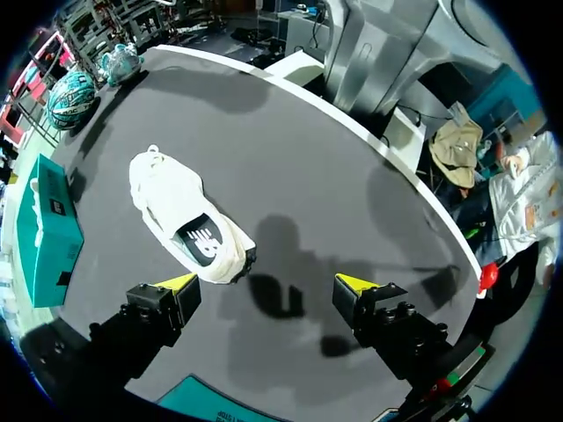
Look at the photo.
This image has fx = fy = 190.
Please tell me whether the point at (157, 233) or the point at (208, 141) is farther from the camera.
The point at (208, 141), I'd say.
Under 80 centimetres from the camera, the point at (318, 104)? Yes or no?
yes
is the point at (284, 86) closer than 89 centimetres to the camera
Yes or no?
yes
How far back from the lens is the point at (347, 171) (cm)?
Maybe 34.0 centimetres.
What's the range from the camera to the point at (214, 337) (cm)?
Estimated at 25.6 centimetres.
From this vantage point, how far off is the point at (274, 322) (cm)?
About 27.0 centimetres.
